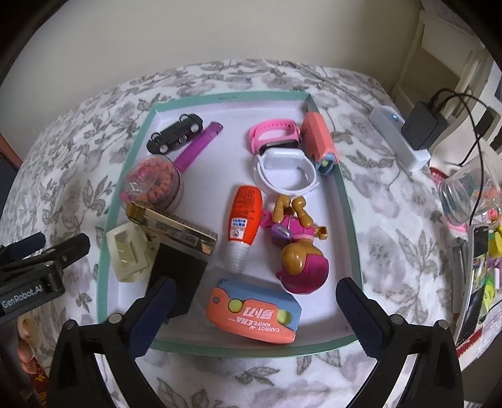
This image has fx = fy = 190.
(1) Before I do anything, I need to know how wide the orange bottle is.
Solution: Maybe 2.4 centimeters.
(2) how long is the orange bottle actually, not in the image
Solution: Best guess, 7.5 centimeters.
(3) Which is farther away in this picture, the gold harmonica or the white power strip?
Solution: the white power strip
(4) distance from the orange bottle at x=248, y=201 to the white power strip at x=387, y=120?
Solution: It's about 25.2 centimeters.
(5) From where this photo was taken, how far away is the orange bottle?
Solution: Roughly 16.5 centimeters.
